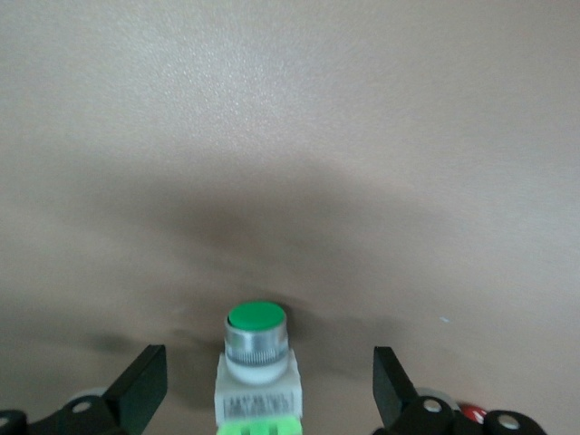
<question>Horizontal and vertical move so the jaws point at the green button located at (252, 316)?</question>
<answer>0.008 metres to the left, then 0.021 metres up</answer>
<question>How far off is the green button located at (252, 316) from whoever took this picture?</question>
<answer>0.155 metres</answer>
